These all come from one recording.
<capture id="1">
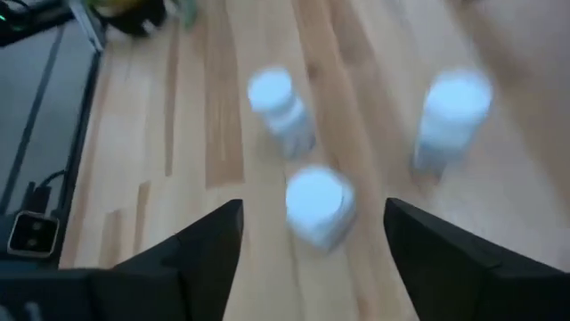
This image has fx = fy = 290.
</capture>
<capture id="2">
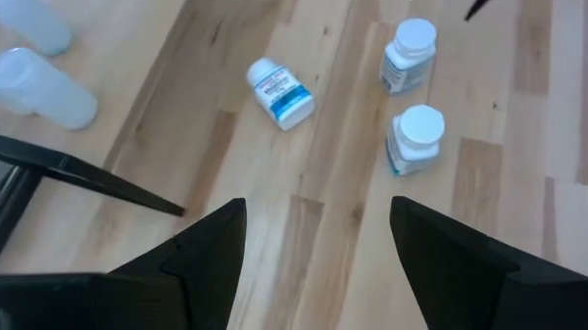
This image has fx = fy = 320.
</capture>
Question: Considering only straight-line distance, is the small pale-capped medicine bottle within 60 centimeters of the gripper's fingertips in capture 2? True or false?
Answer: true

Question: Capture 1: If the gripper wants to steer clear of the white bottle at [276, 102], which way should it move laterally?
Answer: right

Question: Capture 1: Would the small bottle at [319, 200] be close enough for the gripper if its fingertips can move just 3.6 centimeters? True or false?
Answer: false

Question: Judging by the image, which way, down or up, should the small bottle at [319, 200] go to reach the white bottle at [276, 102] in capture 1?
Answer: up

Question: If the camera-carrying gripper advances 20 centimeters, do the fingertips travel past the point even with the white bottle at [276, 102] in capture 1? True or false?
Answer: true

